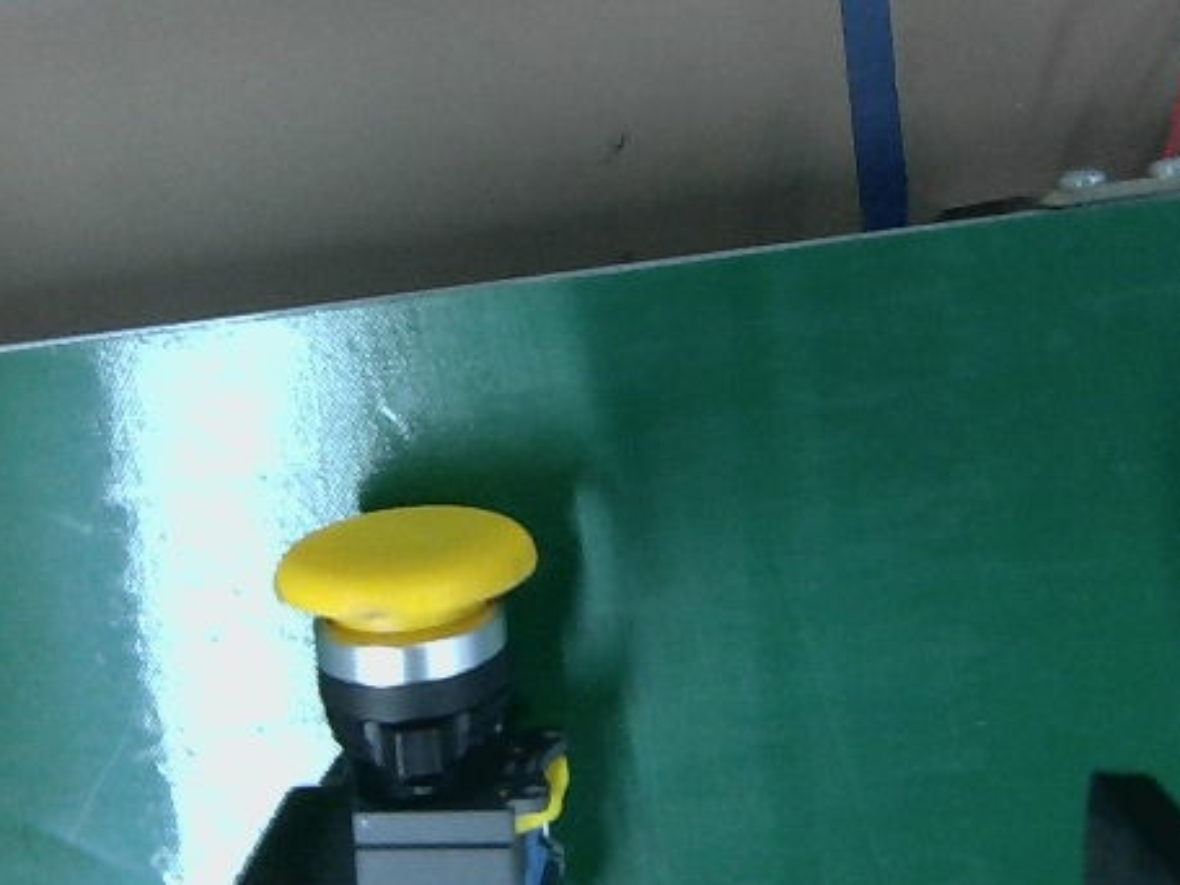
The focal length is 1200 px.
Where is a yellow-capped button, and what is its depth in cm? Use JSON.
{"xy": [415, 568], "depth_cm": 18.2}
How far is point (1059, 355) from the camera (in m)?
0.193
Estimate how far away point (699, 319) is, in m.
0.196
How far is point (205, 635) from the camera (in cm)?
20.8
